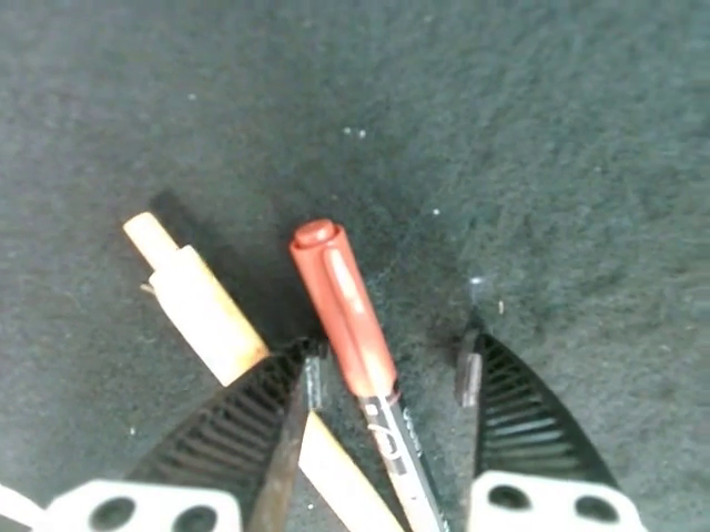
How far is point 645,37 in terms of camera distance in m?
0.093

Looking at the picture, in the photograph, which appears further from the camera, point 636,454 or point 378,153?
point 636,454

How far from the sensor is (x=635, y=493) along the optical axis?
14.4cm

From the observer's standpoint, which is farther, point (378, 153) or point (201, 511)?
point (378, 153)

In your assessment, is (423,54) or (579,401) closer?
(423,54)

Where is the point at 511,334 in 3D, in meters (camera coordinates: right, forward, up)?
(0.035, 0.121, -0.016)

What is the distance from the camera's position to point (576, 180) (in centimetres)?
10.5

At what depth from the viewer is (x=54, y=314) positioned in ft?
0.393

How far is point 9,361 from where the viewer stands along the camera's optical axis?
0.126 meters

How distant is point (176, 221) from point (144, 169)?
0.041 ft

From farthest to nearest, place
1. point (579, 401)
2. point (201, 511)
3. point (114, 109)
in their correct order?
point (579, 401) → point (114, 109) → point (201, 511)

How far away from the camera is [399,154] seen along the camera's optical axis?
0.102m

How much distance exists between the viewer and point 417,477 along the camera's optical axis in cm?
13.2

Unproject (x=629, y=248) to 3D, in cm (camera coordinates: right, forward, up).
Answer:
(5.8, 11.2, 0.4)

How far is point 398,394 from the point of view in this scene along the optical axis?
12.4cm

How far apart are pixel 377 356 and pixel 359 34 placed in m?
0.068

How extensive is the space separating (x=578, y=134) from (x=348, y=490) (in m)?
0.104

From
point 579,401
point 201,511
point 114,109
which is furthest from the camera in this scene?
point 579,401

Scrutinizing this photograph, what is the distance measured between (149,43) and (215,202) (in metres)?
0.032

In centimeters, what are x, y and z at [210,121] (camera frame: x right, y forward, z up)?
(-3.1, 10.0, 2.9)

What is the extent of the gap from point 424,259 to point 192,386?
68 millimetres

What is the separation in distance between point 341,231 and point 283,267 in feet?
0.058

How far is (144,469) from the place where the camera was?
8.4cm
